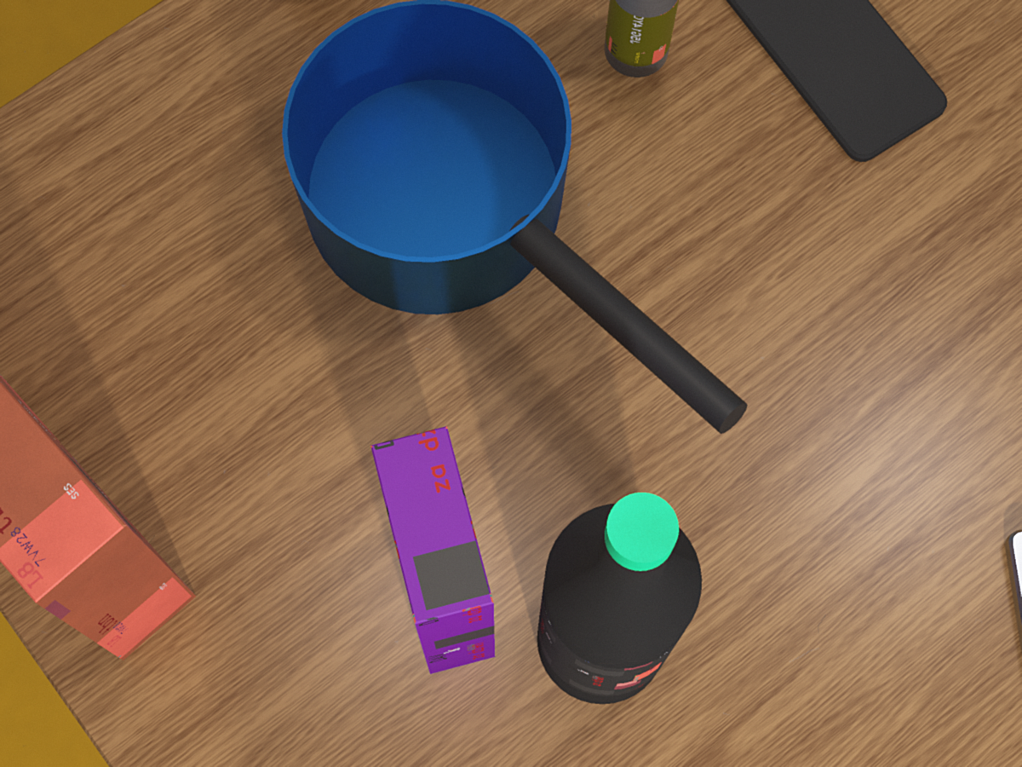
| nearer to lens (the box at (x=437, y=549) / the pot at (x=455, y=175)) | The box. |
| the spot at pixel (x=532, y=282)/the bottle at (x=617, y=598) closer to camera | The bottle at (x=617, y=598). |
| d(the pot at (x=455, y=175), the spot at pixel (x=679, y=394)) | 244 millimeters. |
